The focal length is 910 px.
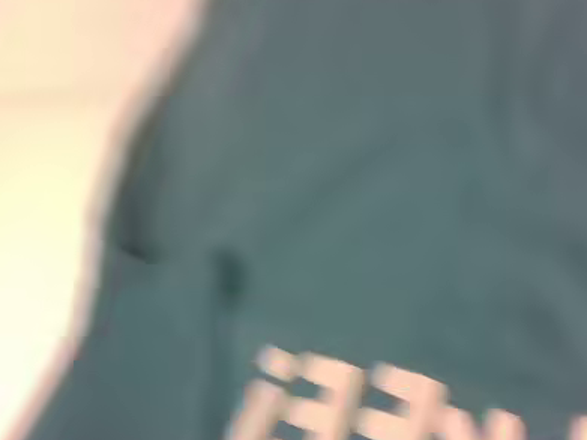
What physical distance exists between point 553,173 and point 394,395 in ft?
0.358

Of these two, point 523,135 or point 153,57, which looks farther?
point 153,57

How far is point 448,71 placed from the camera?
426mm

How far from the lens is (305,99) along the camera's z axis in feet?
1.540

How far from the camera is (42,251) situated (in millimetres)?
540

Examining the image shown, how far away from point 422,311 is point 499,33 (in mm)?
137

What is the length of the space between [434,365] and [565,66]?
14.0cm

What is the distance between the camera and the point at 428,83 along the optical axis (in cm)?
42.8

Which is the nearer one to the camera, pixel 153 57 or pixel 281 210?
pixel 281 210

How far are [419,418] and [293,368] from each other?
0.068m

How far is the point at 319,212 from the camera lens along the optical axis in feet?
1.401

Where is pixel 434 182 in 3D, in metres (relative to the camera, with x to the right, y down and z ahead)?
(0.061, -0.016, 0.399)

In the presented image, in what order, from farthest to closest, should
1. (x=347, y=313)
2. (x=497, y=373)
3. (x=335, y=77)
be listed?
(x=335, y=77), (x=347, y=313), (x=497, y=373)

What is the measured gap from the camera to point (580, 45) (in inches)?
15.52

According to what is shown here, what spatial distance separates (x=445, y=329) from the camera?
362 millimetres

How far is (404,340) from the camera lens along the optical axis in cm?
37.0

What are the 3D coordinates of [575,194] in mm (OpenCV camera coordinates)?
(109, -10, 358)

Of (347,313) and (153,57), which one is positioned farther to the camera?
(153,57)

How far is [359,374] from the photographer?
37.3 centimetres

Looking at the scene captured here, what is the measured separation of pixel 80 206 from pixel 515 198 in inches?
10.85

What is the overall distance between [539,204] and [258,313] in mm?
135

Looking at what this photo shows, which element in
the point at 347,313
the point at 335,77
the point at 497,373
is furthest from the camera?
the point at 335,77

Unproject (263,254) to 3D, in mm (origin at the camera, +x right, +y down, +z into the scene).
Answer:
(-14, 17, 434)
